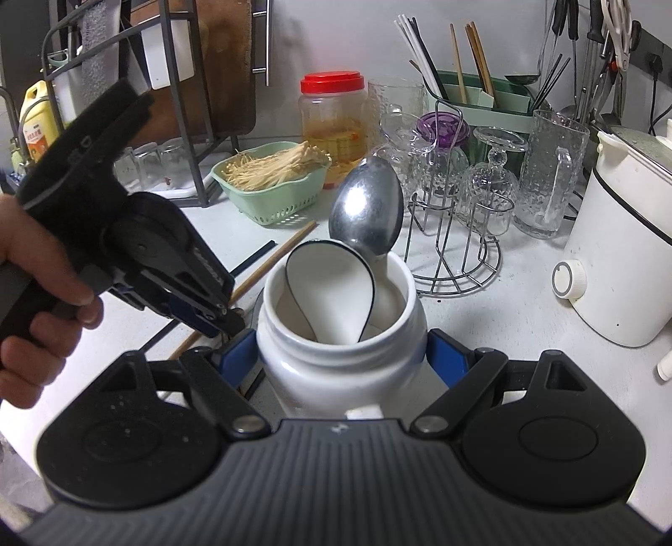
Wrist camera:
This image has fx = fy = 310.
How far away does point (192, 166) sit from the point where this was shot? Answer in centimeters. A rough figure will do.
about 38 centimeters

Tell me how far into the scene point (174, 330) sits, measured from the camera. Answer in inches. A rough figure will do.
about 10 inches

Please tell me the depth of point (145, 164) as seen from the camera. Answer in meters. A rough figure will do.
about 0.44 meters

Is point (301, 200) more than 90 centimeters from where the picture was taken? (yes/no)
no

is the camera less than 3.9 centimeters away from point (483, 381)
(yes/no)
no

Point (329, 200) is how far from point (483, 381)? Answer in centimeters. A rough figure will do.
about 37 centimeters

